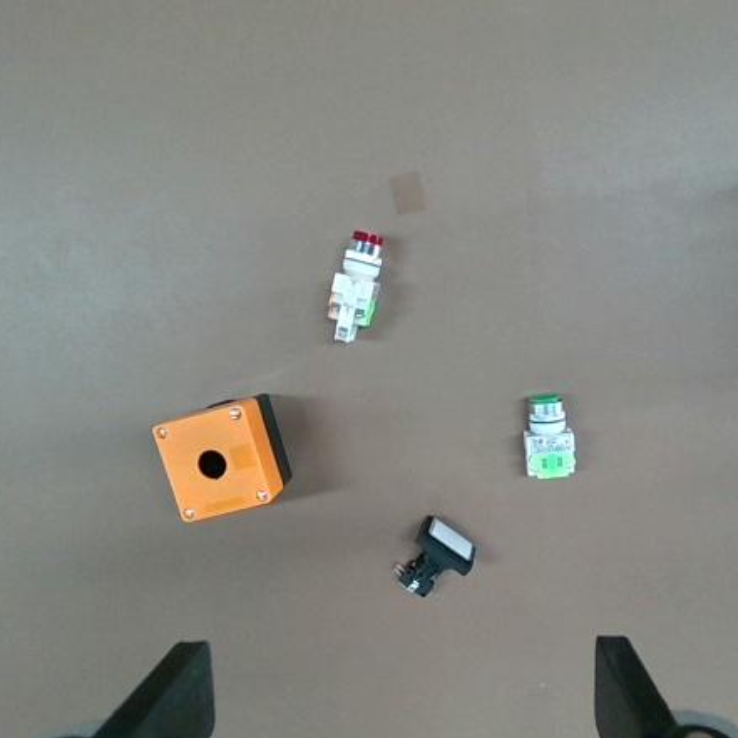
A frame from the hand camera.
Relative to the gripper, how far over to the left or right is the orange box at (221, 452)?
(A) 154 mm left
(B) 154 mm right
(A) 154 mm left
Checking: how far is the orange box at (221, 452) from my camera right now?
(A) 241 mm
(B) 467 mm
(B) 467 mm
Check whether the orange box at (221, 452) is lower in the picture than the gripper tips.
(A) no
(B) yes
(A) no
